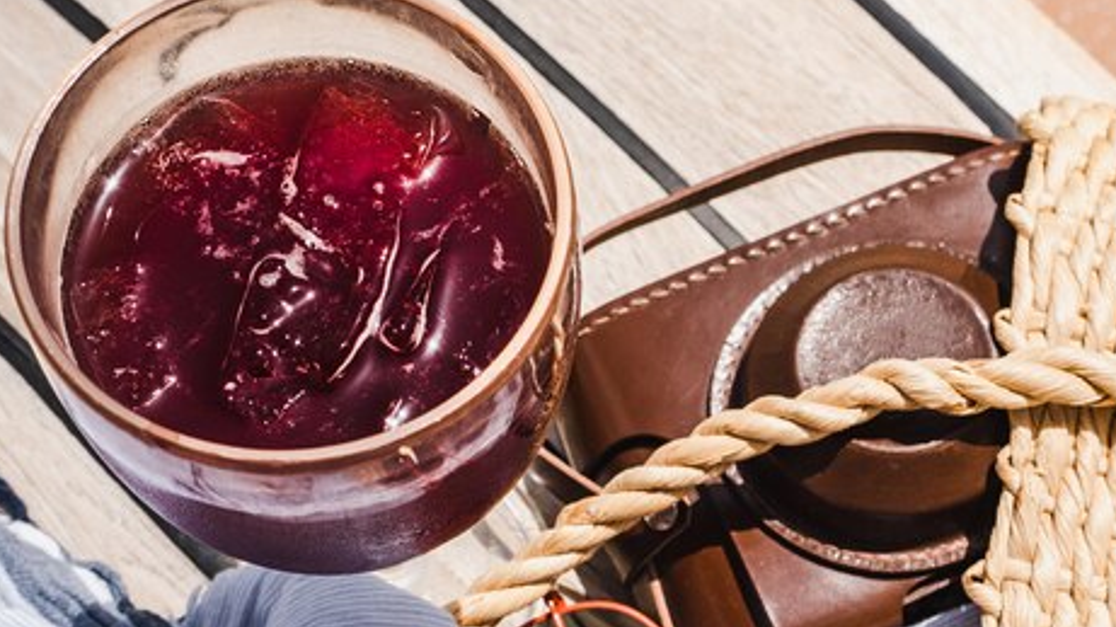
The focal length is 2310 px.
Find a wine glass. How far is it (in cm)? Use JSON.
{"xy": [340, 475], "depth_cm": 33.4}
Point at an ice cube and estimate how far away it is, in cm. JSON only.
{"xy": [294, 330], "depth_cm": 35.4}
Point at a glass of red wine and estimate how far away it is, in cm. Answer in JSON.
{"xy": [301, 265], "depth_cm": 35.7}
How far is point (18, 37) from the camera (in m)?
0.577
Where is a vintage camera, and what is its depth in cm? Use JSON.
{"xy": [792, 340], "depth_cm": 47.8}
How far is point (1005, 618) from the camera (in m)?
0.445
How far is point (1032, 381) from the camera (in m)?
0.448
